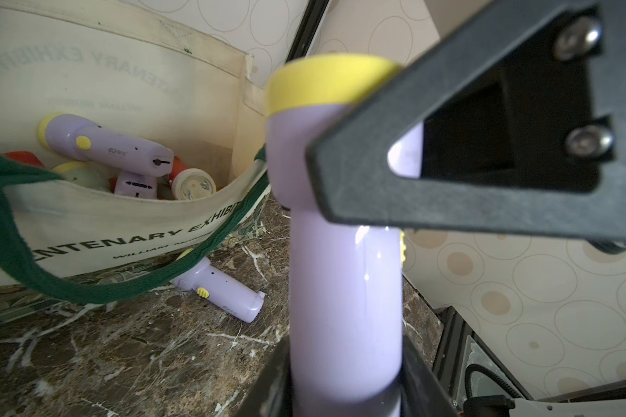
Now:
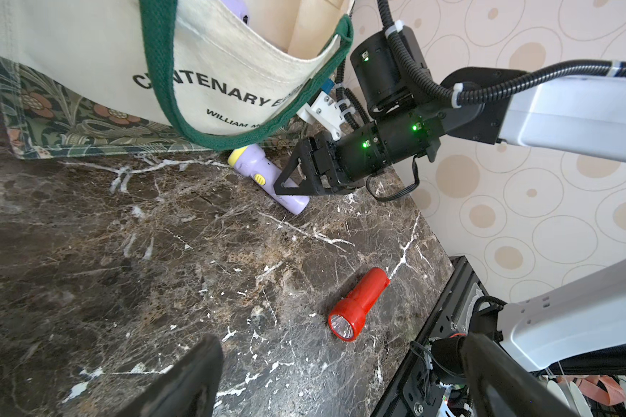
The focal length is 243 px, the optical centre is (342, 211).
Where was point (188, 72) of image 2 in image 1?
[70, 245]
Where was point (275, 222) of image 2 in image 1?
[228, 340]
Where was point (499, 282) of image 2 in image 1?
[492, 330]
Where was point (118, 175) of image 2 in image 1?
[19, 345]
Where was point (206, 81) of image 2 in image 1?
[96, 244]
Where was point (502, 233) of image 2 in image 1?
[483, 279]
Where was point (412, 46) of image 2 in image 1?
moved
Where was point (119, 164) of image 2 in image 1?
[23, 329]
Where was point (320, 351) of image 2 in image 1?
out of view
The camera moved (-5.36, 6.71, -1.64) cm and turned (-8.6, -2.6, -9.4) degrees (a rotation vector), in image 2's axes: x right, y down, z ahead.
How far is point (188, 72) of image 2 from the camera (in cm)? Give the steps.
Match in image 1: (70, 245)
Lens distortion: small, but non-square pixels can throw off triangulation
Depth ≈ 18.4 cm
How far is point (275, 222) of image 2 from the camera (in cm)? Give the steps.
Match in image 1: (228, 340)
Lens distortion: small, but non-square pixels can throw off triangulation
Depth ≈ 35.4 cm
